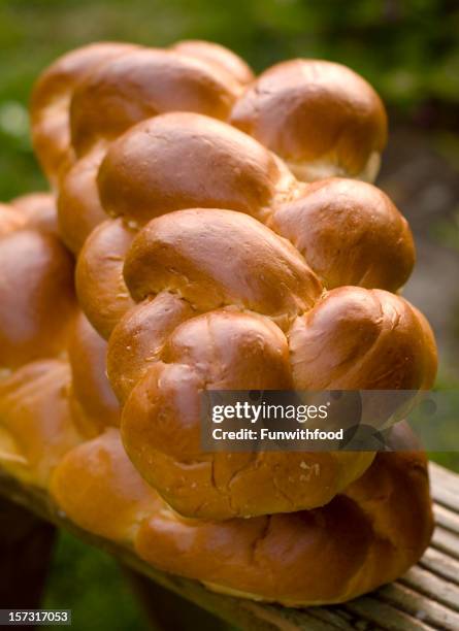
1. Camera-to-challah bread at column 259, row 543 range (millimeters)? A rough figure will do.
575
